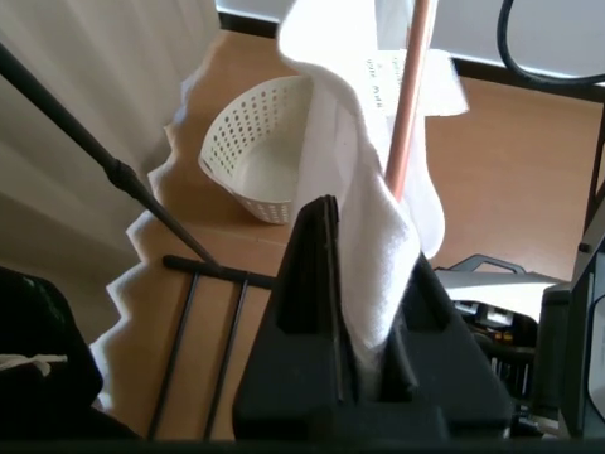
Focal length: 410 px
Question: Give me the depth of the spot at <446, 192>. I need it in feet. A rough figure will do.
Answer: 5 feet

